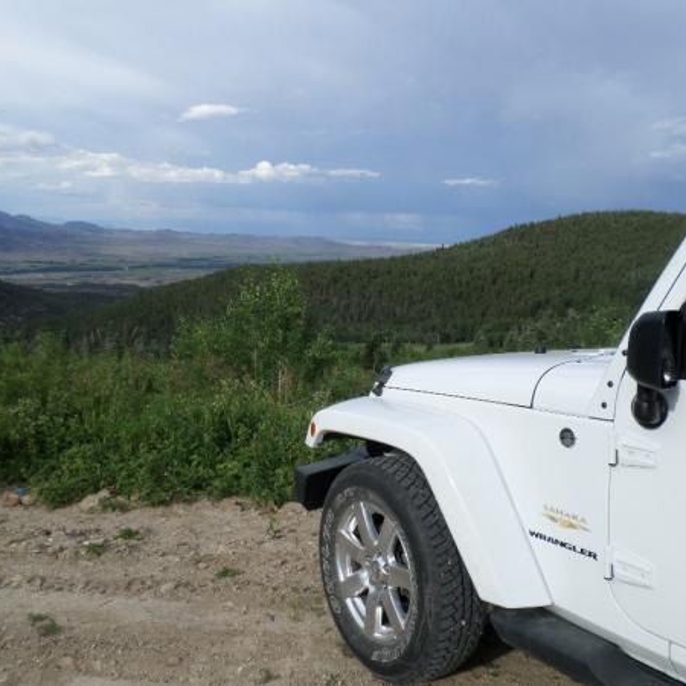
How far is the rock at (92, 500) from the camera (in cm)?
544.1
